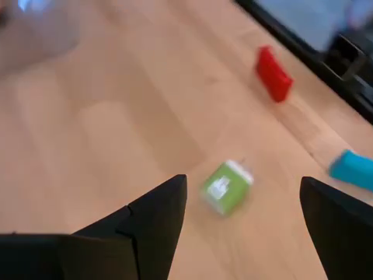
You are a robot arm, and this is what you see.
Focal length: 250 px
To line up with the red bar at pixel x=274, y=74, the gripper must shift right.
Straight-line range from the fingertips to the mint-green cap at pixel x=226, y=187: 4.2 inches.
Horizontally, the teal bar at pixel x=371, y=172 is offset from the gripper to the right.
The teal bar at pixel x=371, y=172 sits 9.0 inches from the camera.
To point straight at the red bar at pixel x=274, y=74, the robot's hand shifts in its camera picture up.
